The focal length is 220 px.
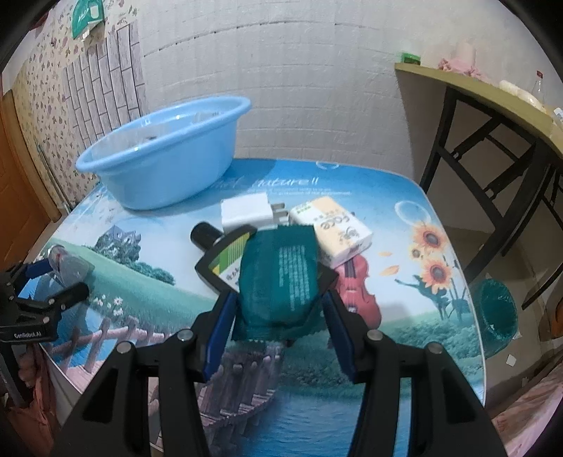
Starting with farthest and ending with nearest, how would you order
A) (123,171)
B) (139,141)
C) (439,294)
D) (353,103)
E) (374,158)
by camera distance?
(374,158), (353,103), (139,141), (123,171), (439,294)

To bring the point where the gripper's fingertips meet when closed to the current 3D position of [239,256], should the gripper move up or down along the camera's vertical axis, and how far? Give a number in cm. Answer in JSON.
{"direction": "up", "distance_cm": 2.3}

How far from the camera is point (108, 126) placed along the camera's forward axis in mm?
680

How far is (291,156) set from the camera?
2.489ft

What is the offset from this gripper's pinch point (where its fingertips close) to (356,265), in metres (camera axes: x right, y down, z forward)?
(0.063, -0.013, 0.042)

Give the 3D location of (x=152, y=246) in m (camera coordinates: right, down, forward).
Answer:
(-0.129, 0.010, 0.192)

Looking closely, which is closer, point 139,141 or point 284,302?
point 284,302

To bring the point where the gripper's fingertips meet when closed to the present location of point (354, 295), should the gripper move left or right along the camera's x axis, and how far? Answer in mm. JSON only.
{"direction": "right", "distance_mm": 55}

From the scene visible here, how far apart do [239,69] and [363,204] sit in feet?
2.058

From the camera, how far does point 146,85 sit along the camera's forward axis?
561 mm

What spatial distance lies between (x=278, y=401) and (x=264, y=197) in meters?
0.166

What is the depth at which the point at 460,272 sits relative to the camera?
6.10 inches

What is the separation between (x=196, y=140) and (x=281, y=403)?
0.223m

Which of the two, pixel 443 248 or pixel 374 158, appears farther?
pixel 374 158

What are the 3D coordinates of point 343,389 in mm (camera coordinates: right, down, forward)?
(39, 92, 103)

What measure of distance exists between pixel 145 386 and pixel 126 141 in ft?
0.898

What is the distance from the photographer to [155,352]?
2.54 inches

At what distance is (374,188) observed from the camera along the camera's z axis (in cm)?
25.4

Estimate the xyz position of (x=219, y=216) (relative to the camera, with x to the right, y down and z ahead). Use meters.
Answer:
(-0.063, -0.022, 0.221)

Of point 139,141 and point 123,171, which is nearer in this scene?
point 123,171

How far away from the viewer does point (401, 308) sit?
13.9cm

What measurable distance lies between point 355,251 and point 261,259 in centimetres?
8.3

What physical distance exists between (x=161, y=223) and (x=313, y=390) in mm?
217

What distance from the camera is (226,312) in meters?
0.094

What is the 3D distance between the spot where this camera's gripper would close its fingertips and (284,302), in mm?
17

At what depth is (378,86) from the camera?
50.9cm

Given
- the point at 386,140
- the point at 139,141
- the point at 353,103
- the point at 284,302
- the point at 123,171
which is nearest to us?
the point at 284,302
